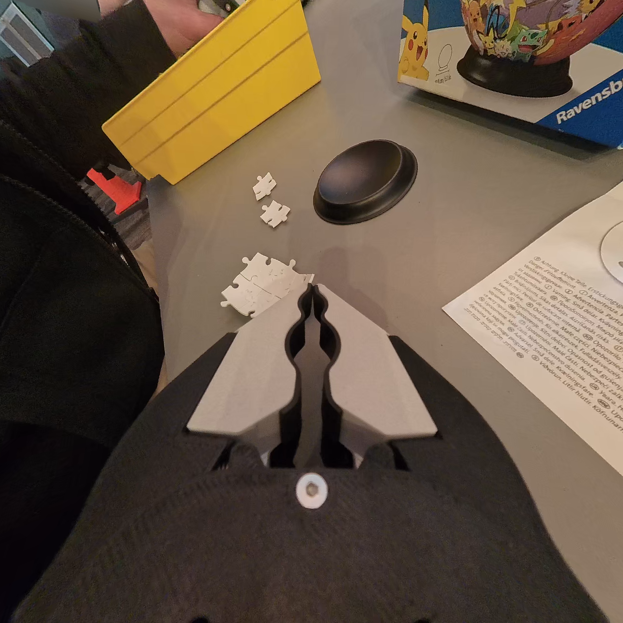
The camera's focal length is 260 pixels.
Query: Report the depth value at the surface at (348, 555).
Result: 4.2 cm
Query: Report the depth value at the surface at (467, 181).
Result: 18.4 cm
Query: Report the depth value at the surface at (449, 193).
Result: 18.7 cm
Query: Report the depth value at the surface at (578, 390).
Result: 11.3 cm
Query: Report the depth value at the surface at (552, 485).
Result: 10.4 cm
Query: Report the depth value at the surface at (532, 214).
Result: 15.5 cm
